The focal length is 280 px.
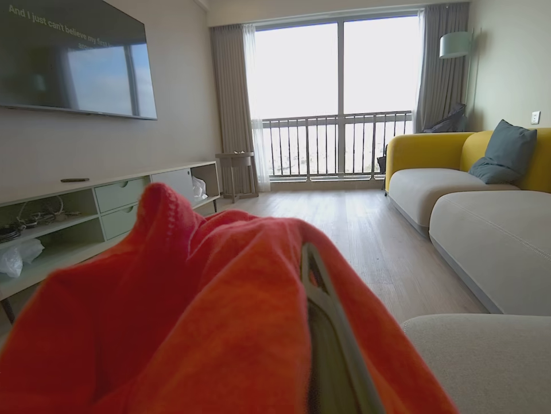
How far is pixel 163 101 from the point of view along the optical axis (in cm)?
247.2

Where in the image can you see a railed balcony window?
[337, 98]

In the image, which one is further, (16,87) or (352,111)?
(352,111)

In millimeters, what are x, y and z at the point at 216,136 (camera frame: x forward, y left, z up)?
(3426, 692, 833)

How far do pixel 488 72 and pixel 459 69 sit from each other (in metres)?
0.52

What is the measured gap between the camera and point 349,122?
130.87 inches

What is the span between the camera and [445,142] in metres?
2.23

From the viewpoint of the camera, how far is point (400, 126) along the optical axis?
3.17 meters

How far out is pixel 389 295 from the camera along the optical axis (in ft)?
3.65

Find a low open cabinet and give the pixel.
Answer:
(69, 212)

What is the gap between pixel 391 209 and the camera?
231.0 centimetres

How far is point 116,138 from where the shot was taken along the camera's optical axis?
197.1 cm

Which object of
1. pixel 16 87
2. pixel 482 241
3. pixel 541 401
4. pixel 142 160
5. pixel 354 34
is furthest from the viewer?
pixel 354 34

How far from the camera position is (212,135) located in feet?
10.85

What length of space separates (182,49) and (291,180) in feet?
5.88

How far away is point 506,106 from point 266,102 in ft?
8.03

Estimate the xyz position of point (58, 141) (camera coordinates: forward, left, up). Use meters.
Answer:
(1.586, 1.176, 0.356)

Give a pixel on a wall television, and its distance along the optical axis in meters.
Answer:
(64, 57), 1.543 meters

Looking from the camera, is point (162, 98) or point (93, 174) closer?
point (93, 174)

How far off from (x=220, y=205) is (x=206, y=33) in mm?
1973
